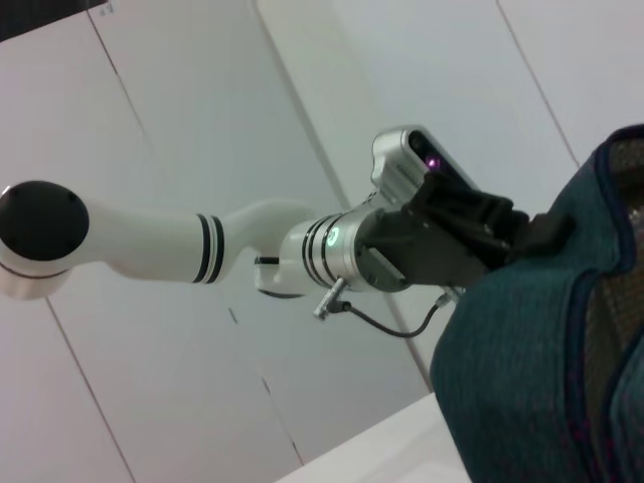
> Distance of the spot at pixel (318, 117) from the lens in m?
approx. 1.48 m
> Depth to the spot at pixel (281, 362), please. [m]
approx. 1.53 m
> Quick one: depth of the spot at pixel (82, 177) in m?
approx. 1.51 m
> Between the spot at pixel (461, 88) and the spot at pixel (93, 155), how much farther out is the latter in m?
approx. 0.65 m
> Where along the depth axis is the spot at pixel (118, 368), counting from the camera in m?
approx. 1.49 m
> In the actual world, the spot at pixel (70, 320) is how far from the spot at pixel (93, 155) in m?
approx. 0.41 m
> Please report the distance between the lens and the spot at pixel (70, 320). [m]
approx. 1.48 m
